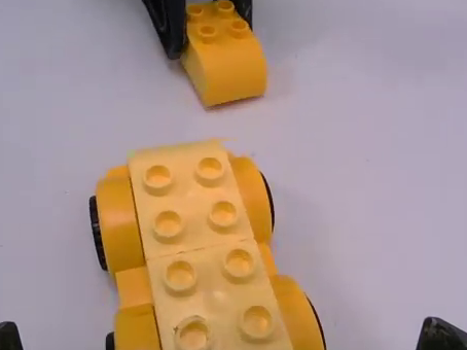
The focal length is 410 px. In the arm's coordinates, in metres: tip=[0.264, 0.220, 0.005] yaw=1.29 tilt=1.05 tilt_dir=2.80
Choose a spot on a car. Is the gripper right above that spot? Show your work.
Car: at (202, 294)
Where the gripper would land: (219, 348)
Gap right in the image ≈ -0.005 m
Gap up in the image ≈ 0.013 m
Image right, in the arm's axes = (cos(yaw), sin(yaw)) = (cos(1.29), sin(1.29)) = (0.277, 0.961)
Image up, in the arm's axes = (-sin(yaw), cos(yaw)) = (-0.961, 0.277)
Move = gap right × image right + gap up × image up = -0.005 × (0.277, 0.961) + 0.013 × (-0.961, 0.277) = (-0.014, -0.001) m
Target = tip + move = (0.264, 0.220) + (-0.014, -0.001) = (0.250, 0.219) m
Distance to move = √((-0.014)² + (-0.001)²) = 0.014 m
Lined up (within 0.02 m)? 0.014 < 0.02, so yes
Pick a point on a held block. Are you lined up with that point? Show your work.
Held block: at (227, 63)
Where the gripper would land: (219, 348)
Gap right in the image ≈ 0.005 m
Gap up in the image ≈ 0.131 m
Image right, in the arm's axes = (cos(yaw), sin(yaw)) = (cos(1.29), sin(1.29)) = (0.277, 0.961)
Image up, in the arm's axes = (-sin(yaw), cos(yaw)) = (-0.961, 0.277)
Move = gap right × image right + gap up × image up = 0.005 × (0.277, 0.961) + 0.131 × (-0.961, 0.277) = (-0.125, 0.041) m
Target = tip + move = (0.264, 0.220) + (-0.125, 0.041) = (0.139, 0.261) m
Distance to move = √((-0.125)² + 0.041²) = 0.132 m
Lined up (within 0.02 m)? 0.132 ≥ 0.02, so no
